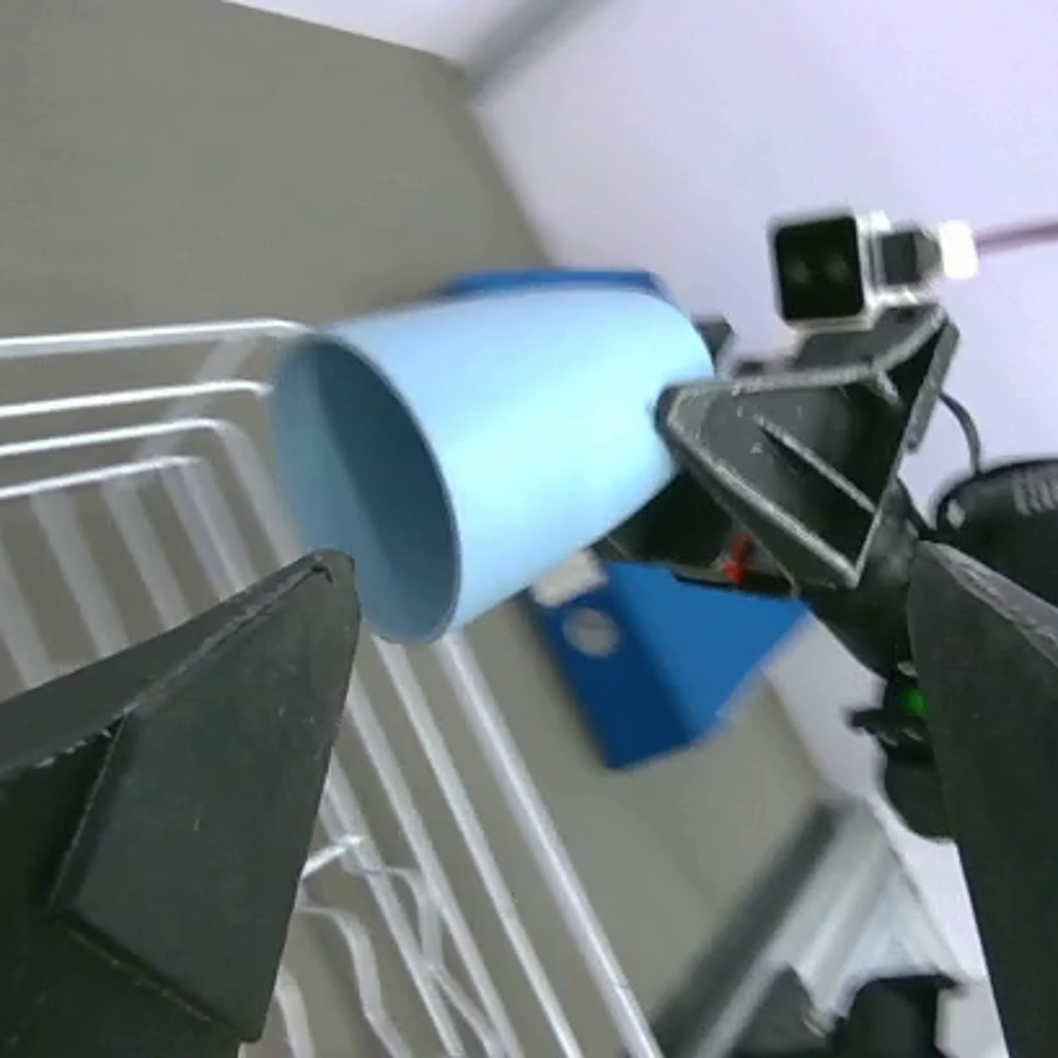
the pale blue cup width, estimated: 6.8 centimetres
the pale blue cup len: 11.7 centimetres
